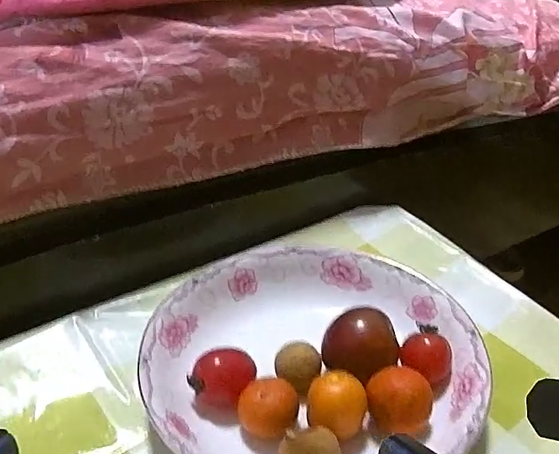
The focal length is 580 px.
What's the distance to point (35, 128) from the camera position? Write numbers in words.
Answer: thirty-one centimetres
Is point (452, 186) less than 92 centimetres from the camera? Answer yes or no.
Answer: yes
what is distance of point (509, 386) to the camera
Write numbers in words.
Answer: thirty-one centimetres
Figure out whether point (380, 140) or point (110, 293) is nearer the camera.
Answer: point (110, 293)
